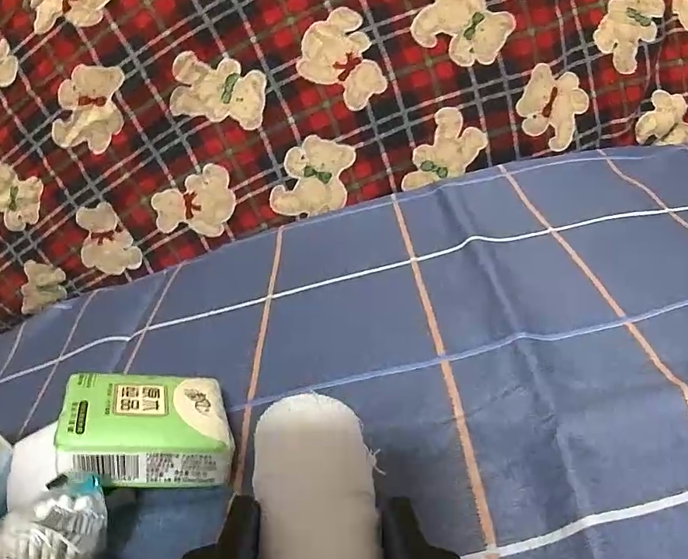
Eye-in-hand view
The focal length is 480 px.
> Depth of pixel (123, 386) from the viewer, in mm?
About 177 mm
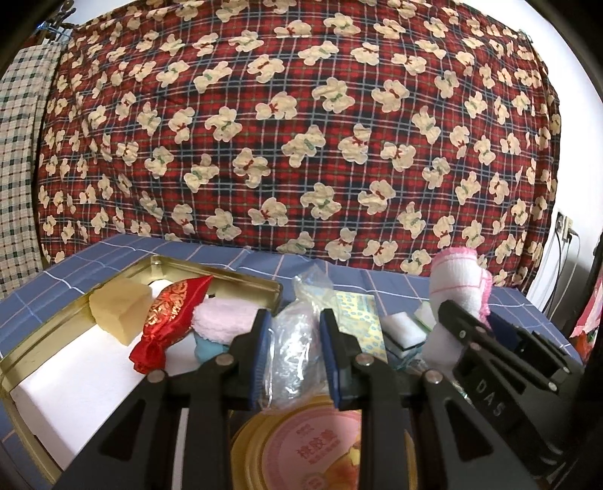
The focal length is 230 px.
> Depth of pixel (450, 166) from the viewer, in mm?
About 382 mm
